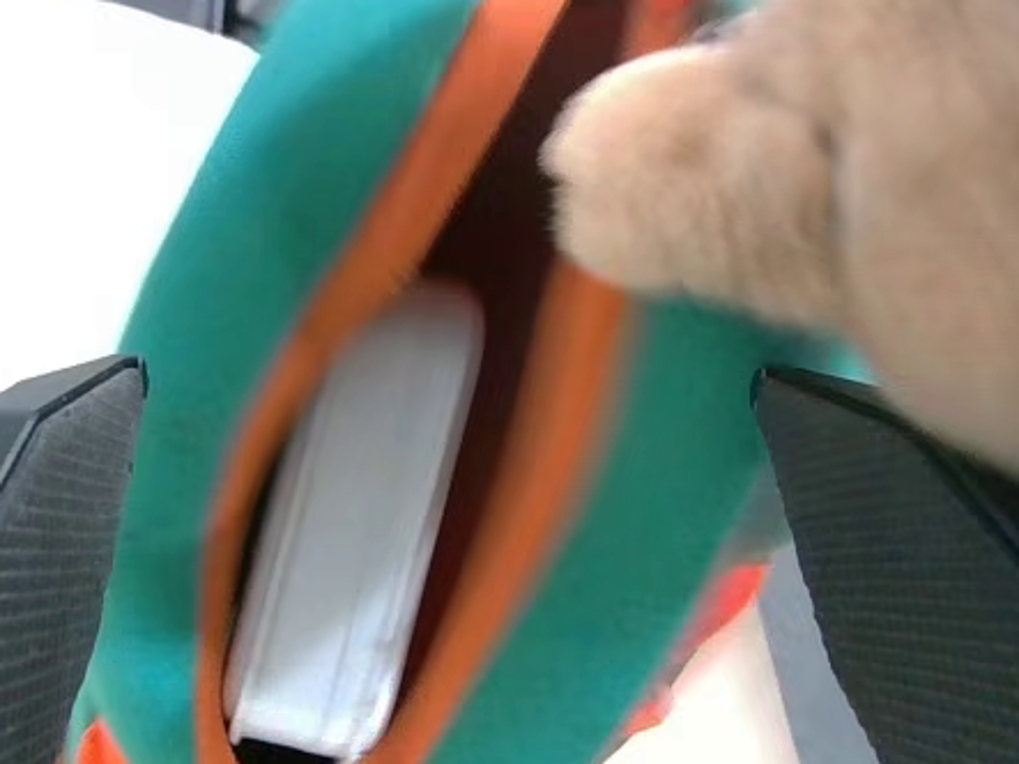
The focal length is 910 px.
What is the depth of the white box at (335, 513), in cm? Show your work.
True span ≈ 2.4 cm
Edge pixels: (267, 496), (434, 539)
Apparent span = √((434 − 267)² + (539 − 496)²) = 172 px
Distance from the camera = focal length × true span / apparent span = 910 × 2.4 / 172 = 12.7 cm
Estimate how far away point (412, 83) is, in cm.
10.5
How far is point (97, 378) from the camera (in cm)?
8.9
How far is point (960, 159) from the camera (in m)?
0.066
